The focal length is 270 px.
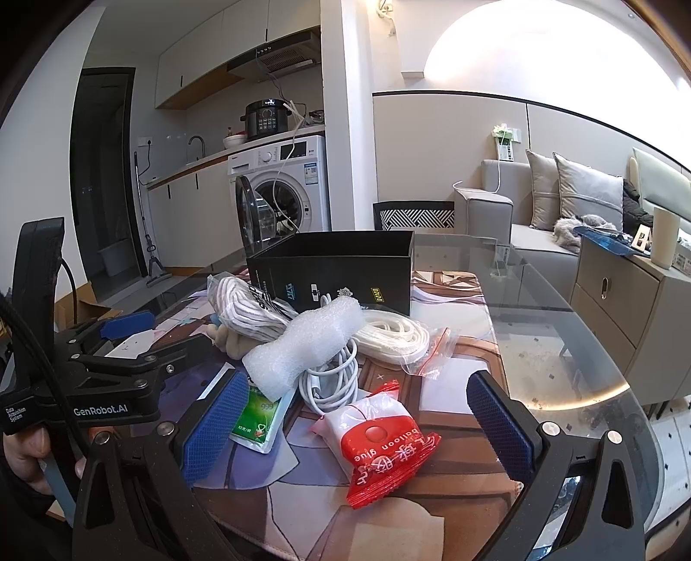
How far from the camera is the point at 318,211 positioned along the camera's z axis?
50.24 inches

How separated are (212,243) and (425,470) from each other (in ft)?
6.514

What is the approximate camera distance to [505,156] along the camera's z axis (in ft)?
4.195

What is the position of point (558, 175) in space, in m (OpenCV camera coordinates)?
(1.086, -0.669, 1.016)

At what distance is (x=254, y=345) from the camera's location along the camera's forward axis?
21.5 centimetres

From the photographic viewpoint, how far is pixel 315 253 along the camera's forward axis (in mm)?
379

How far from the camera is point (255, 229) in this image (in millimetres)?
1054

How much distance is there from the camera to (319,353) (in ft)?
0.556

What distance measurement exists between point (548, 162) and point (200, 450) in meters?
1.684

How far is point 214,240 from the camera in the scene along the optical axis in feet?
5.515

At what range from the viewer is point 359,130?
4.047 ft

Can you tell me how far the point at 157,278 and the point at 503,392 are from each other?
2.550 meters

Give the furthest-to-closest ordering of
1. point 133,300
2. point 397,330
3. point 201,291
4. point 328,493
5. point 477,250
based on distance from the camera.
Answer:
point 133,300 > point 477,250 > point 201,291 > point 397,330 > point 328,493

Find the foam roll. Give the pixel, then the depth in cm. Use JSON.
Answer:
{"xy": [307, 345], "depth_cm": 16.7}

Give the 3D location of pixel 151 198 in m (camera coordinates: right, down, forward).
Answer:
(-1.839, -0.892, 1.693)

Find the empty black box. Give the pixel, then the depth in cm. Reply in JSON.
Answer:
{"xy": [333, 270], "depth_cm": 25.7}

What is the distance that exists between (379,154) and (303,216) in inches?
29.03

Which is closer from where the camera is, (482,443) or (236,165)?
(482,443)

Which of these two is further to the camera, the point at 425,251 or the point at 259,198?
the point at 259,198
